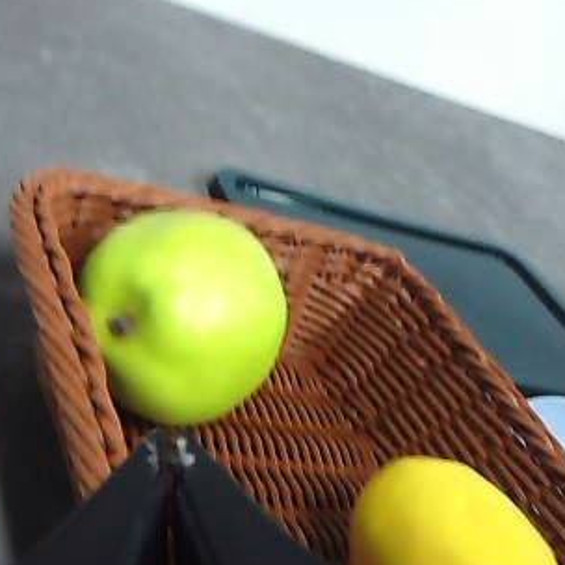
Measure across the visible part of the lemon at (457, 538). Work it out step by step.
Real size ≈ 5.7 cm
Edge pixels: (348, 538), (543, 538)
Size in pixels = 543 - 348 = 195 px
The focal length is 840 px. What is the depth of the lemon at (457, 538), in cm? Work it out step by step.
Distance = focal length * real size / size in pixels = 840 * 5.7 / 195 = 24.6 cm
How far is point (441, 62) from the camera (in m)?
0.963
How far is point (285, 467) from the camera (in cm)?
31.7
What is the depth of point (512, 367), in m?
0.492
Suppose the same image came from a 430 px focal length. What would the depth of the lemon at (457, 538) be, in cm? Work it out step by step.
Distance = focal length * real size / size in pixels = 430 * 5.7 / 195 = 12.6 cm
